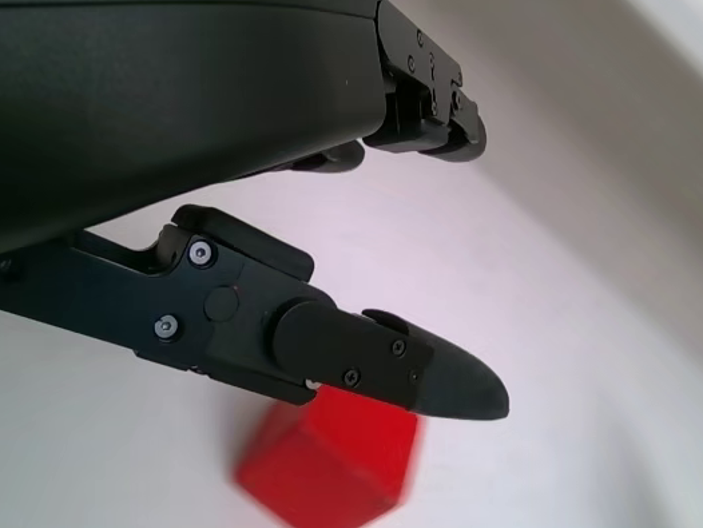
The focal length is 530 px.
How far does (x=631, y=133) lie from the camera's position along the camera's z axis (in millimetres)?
456

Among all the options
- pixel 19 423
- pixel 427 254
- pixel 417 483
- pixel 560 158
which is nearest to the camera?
pixel 19 423

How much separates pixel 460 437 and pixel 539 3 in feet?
1.11

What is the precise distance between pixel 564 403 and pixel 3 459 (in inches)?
12.36

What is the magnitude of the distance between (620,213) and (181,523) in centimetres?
46.1

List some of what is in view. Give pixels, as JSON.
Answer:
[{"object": "red block", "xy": [328, 468]}]

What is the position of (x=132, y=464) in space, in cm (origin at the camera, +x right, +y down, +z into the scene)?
(-7.2, 6.6, 17.3)

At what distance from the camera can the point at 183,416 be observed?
19.1 cm

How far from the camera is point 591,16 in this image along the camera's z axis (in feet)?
1.34

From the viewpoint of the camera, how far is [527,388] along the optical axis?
33.3cm

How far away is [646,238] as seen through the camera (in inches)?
19.62

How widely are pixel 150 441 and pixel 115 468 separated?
14 millimetres

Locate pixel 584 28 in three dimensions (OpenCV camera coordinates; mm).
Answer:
(187, -189, 415)

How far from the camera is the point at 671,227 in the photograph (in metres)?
0.50

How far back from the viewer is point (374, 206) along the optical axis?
33.2cm

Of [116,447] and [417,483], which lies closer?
[116,447]

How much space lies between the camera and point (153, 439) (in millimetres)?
181

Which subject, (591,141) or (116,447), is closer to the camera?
(116,447)
